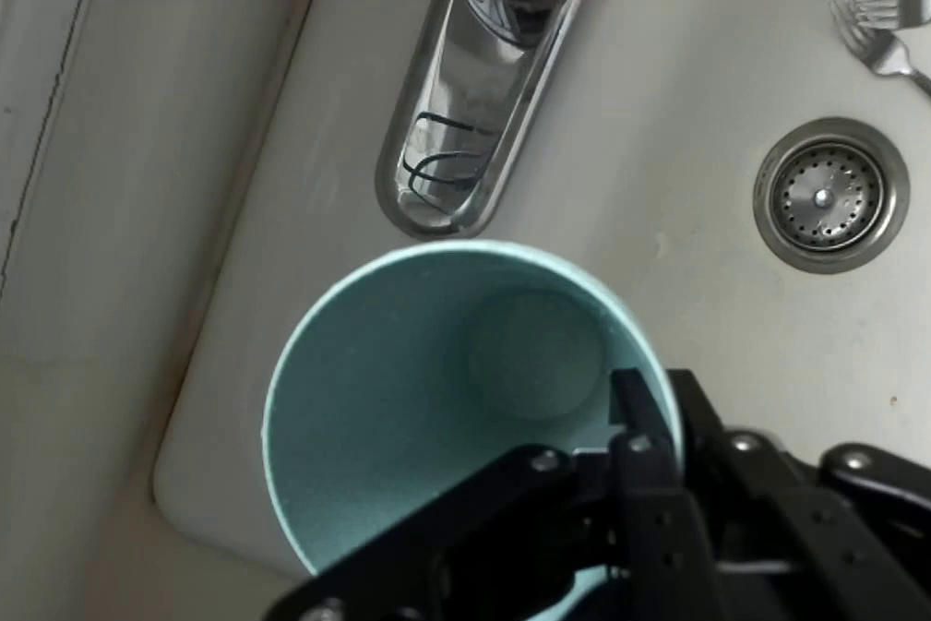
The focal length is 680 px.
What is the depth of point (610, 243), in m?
0.51
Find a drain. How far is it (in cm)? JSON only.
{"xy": [833, 178], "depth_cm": 51.0}
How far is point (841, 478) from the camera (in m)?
0.12
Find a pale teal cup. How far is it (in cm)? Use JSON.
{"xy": [451, 353], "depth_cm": 24.7}
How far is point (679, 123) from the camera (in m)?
0.49
